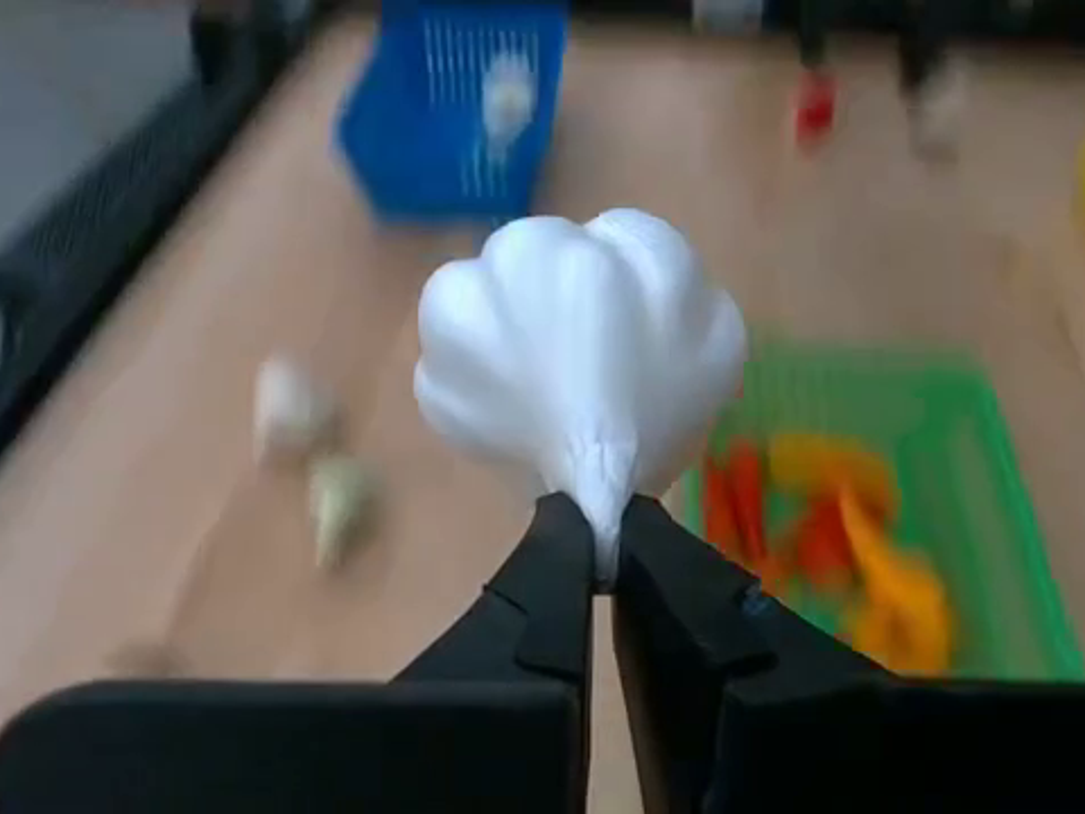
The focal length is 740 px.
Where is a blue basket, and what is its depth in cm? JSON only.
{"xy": [444, 59], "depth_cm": 47.7}
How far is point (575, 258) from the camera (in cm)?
12.3
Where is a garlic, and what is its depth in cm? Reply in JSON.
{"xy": [292, 403], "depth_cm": 31.2}
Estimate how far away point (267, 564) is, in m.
0.296
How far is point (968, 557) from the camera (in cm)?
26.1
